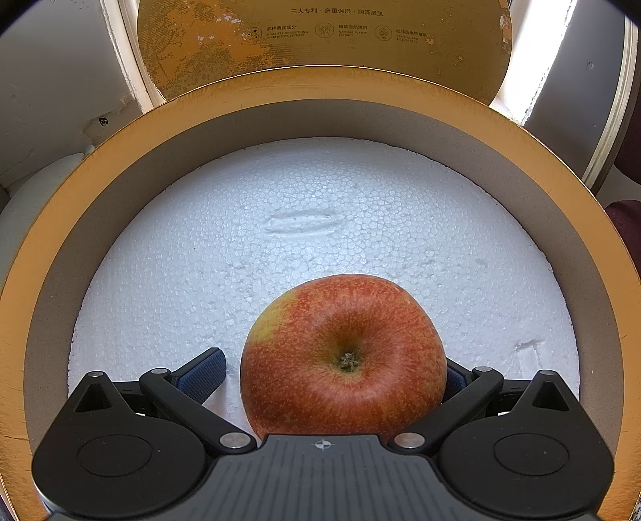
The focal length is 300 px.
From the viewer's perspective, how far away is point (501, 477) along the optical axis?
42 mm

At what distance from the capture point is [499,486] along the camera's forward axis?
0.04 metres

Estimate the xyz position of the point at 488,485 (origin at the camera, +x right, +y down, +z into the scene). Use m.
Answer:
(0.032, 0.040, 0.041)

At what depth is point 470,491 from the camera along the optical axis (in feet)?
0.13

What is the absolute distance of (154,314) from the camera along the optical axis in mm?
147

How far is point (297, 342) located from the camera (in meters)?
0.09

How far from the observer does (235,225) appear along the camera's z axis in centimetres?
17.1

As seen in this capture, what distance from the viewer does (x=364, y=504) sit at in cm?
4.1

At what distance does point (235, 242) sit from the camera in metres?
0.17

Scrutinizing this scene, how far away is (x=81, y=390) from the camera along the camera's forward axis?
6.4cm
